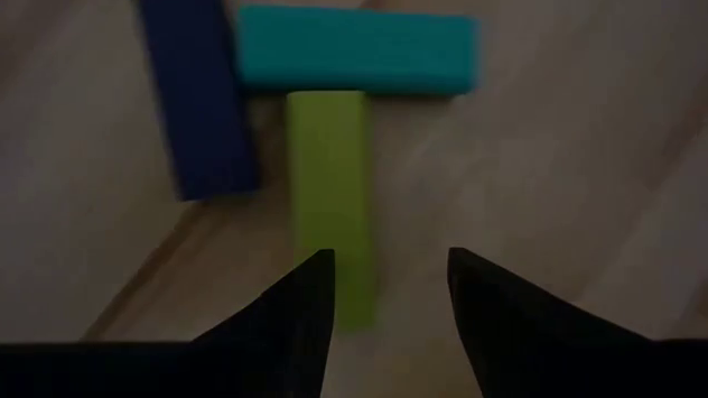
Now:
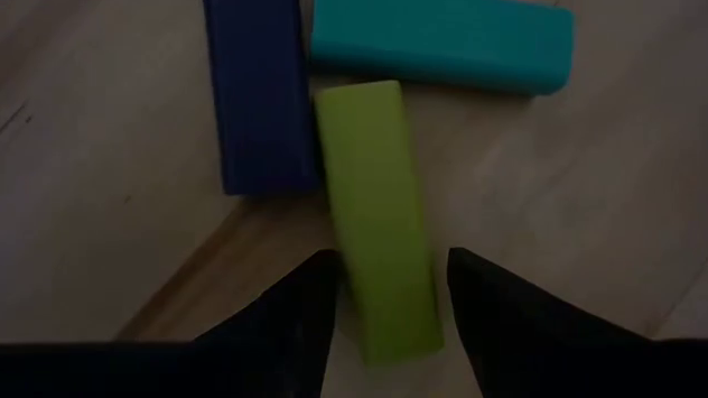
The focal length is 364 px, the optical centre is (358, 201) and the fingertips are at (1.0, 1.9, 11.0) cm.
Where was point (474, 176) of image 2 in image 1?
[407, 168]
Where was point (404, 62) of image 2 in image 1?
[330, 78]
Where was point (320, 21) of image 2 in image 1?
[251, 51]
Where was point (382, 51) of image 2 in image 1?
[308, 71]
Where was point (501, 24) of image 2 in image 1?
[411, 36]
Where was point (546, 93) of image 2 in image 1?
[461, 93]
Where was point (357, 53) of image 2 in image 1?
[286, 74]
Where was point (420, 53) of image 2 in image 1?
[342, 69]
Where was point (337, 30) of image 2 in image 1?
[267, 56]
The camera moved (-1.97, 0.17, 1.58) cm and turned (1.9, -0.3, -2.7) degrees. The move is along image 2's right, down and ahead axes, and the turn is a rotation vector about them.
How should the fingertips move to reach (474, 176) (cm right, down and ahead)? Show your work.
In image 1: (407, 168)
Lens distortion: small
Without the rotation = (407, 168) rotated by (-1.9, 0.3, 2.7) degrees = (410, 182)
Shift in x = 410 - 474 = -64 px
Pixels from centre = 410 - 358 = 52 px
Depth = (focal length * move right - pixels from centre * move ahead) / shift = (364 * (-1.97) - 52 * 1.58) / (-64) = (-717.08 - 82.16) / (-64) = -799.24 / (-64) = 12.5 cm
Right of the camera = (x - centre x) * depth / focal length = (474 - 358) * 12.5 / 364 = 4.0 cm
Down from the camera = (y - centre y) * depth / focal length = (176 - 201) * 12.5 / 364 = -0.9 cm
Offset = (right, down, depth) - fingertips = (4.0, -0.9, 12.5) - (1.0, 1.9, 11.0) = (3.0, -2.8, 1.5) cm
Is that point where the fingertips would close? no
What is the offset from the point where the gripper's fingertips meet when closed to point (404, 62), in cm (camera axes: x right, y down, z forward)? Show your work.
In image 1: (330, 78)
Lens distortion: small
Without the rotation = (330, 78) rotated by (-1.9, 0.3, 2.7) degrees = (338, 90)
Shift in x = 338 - 404 = -66 px
Pixels from centre = 338 - 358 = -20 px
Depth = (focal length * move right - pixels from centre * move ahead) / shift = (364 * (-1.97) - (-20) * 1.58) / (-66) = (-717.08 - (-31.6)) / (-66) = -685.48 / (-66) = 10.4 cm
Right of the camera = (x - centre x) * depth / focal length = (404 - 358) * 10.4 / 364 = 1.3 cm
Down from the camera = (y - centre y) * depth / focal length = (62 - 201) * 10.4 / 364 = -4.0 cm
Offset = (right, down, depth) - fingertips = (1.3, -4.0, 10.4) - (1.0, 1.9, 11.0) = (0.3, -5.9, -0.6) cm
Is that point where the fingertips would close? no
